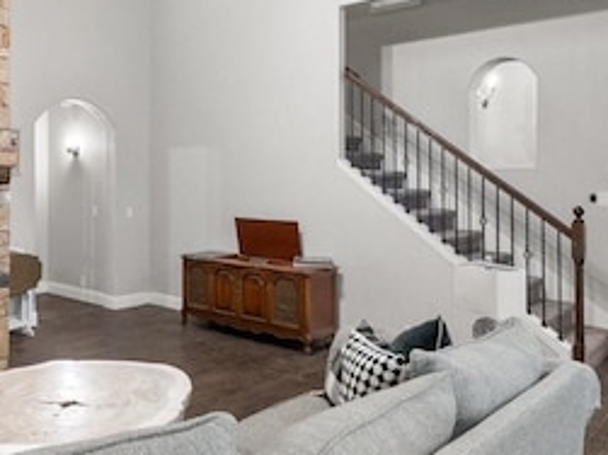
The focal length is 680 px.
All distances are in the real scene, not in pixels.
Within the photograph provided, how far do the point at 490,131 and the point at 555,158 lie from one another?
4.32ft

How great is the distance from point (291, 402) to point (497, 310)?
2.44 m

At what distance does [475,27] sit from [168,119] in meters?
3.36

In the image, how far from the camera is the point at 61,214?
330 inches

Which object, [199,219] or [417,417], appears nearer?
[417,417]

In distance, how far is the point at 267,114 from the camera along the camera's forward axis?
6.73m

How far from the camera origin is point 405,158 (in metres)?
7.30

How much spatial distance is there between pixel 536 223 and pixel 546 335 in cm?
133

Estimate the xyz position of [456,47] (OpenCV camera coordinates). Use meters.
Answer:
(1.48, -1.83, 6.98)

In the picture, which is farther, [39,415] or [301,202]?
[301,202]

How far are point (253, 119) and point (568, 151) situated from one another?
288 cm

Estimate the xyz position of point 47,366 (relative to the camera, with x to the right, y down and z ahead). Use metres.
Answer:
(-1.34, 0.72, 3.41)

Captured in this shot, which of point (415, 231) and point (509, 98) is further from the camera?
point (509, 98)

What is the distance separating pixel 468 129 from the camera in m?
7.02

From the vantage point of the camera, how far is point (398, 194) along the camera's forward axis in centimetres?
664

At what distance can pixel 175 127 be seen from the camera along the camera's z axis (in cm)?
747

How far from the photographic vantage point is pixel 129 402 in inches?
116

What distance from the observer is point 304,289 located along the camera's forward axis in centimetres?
590

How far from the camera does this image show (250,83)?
6833 mm

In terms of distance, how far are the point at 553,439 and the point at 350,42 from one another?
238 inches

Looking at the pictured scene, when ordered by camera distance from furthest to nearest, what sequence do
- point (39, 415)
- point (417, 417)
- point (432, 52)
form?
point (432, 52) > point (39, 415) > point (417, 417)

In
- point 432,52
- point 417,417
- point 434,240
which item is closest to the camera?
point 417,417

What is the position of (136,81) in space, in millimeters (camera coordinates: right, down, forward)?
(-1954, -1706, 7535)
